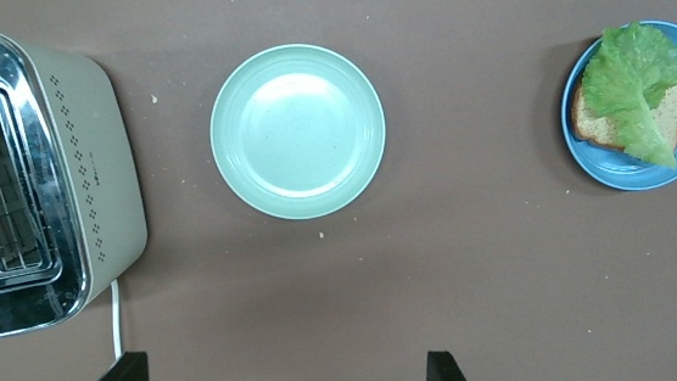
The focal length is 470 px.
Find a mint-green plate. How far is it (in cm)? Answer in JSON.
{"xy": [297, 123], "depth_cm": 55.3}
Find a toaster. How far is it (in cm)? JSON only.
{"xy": [27, 129], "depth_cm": 36.7}
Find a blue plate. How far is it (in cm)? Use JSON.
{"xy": [622, 172], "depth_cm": 57.3}
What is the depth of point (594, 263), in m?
0.602
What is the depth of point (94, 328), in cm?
58.1
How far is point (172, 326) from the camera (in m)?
0.588
